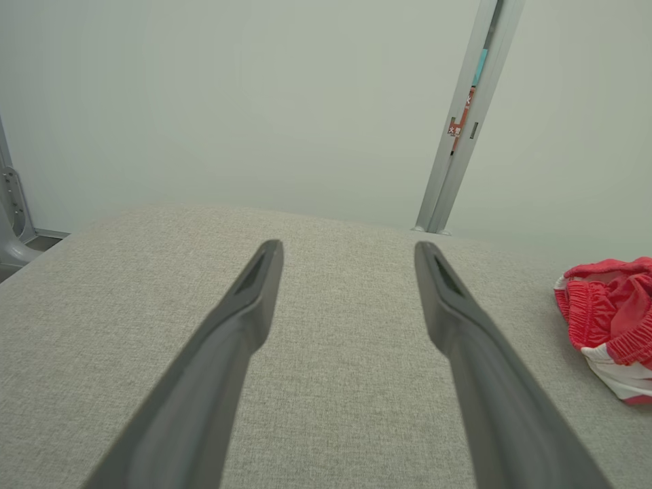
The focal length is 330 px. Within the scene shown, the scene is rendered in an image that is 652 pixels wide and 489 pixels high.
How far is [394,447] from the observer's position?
0.208m

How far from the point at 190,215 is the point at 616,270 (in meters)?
0.475

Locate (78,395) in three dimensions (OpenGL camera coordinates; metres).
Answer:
(-0.158, -0.097, -0.213)

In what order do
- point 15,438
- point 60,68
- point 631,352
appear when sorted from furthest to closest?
point 60,68 > point 631,352 > point 15,438

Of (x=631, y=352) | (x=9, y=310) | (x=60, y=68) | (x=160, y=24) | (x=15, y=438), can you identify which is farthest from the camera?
(x=60, y=68)

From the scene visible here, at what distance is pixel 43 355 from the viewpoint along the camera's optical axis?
0.237 m

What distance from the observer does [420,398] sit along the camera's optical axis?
0.238m

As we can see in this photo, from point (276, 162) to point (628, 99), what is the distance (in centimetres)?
76.1

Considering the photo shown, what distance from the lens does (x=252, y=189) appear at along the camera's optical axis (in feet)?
2.562

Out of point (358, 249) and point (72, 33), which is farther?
point (72, 33)

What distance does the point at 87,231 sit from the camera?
402mm

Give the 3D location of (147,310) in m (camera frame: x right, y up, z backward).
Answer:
(-0.150, -0.055, -0.283)

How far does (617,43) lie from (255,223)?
77.2 cm

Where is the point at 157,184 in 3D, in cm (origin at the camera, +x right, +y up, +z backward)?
(-39.8, 14.3, -78.8)

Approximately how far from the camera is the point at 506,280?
15.13 inches

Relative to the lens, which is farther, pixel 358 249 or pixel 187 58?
pixel 187 58

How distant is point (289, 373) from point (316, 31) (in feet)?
2.051

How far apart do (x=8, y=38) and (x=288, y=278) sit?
32.40 inches

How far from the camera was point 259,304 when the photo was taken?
3.34 inches

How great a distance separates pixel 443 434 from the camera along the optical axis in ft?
0.715

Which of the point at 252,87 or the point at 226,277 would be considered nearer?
the point at 226,277

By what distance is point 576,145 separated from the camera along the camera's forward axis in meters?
0.688

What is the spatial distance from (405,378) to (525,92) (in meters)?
0.670
